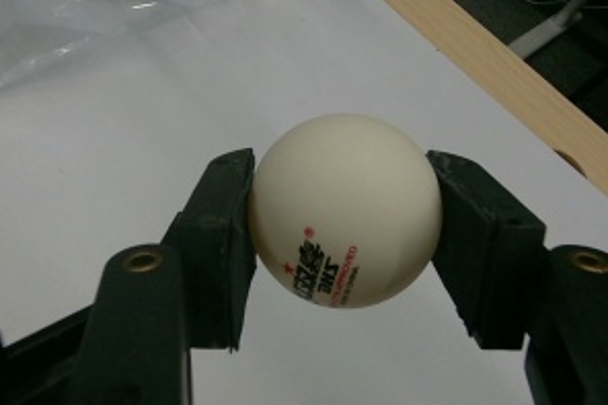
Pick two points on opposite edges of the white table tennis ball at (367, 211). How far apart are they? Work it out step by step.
Physical size ≈ 3.5 cm
Edge pixels: (249, 211), (440, 211)
Size in the image = 440 − 249 = 191 px
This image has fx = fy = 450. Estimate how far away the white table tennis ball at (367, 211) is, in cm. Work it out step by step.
Depth = focal length × physical size / size in the image = 450 × 3.5 / 191 = 8.2 cm
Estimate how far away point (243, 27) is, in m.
0.349
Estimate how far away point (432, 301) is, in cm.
26.9
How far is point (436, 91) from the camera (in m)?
0.358
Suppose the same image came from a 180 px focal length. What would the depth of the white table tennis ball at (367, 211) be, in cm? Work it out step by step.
Depth = focal length × physical size / size in the image = 180 × 3.5 / 191 = 3.3 cm
